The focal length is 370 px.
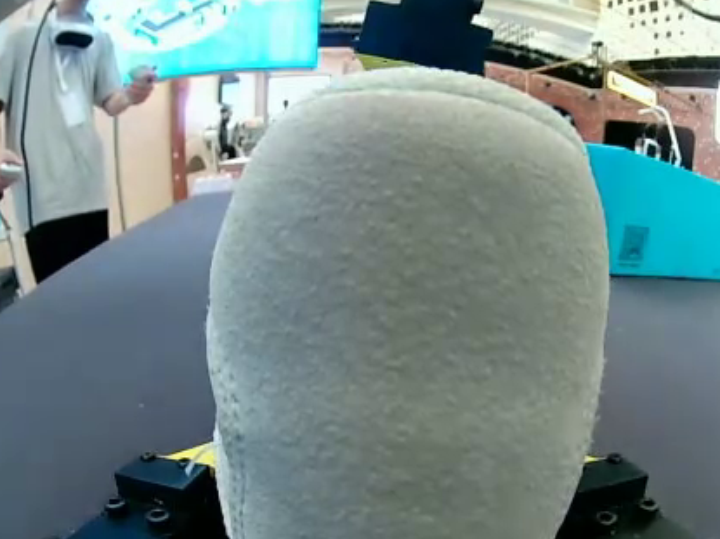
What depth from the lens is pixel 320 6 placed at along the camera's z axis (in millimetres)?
1241

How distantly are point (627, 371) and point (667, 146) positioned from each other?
18.219 ft

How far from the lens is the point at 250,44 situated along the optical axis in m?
1.22

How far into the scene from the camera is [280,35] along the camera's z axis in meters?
1.24

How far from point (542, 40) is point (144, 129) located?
19.670ft

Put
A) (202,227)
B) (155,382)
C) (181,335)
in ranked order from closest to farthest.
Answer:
(155,382) < (181,335) < (202,227)

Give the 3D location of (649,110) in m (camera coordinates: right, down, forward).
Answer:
(4.203, -2.546, 3.787)

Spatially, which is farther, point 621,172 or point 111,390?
point 621,172

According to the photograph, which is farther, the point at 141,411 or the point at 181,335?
the point at 181,335

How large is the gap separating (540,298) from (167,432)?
161 millimetres

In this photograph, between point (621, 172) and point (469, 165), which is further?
point (621, 172)

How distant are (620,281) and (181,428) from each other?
1.342 ft

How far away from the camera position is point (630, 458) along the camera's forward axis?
0.11 m

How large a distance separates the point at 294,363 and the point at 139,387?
171mm

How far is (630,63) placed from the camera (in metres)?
4.12

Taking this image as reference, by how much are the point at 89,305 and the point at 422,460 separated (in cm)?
33.1

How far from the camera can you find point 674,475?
97mm

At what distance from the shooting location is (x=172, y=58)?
3.758 feet

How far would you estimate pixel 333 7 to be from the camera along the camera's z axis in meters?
4.95

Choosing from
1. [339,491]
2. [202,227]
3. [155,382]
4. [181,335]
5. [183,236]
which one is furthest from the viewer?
[202,227]

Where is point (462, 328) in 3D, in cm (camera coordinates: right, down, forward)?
(1.3, 0.7, 4.5)

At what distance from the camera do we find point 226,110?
414.4cm

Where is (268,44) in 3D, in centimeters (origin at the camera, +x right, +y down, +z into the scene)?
(-37.7, -91.3, 123.8)
